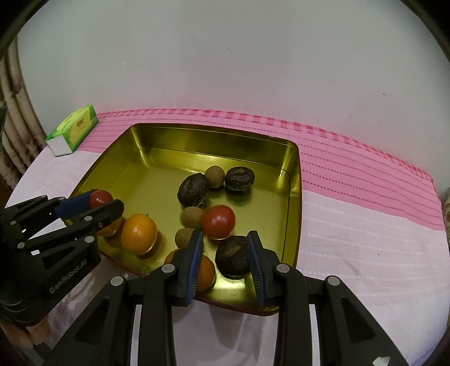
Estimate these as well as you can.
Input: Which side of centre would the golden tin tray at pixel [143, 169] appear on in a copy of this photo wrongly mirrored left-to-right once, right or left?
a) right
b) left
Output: a) right
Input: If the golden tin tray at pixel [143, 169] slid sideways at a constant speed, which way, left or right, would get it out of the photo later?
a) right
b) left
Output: a) right
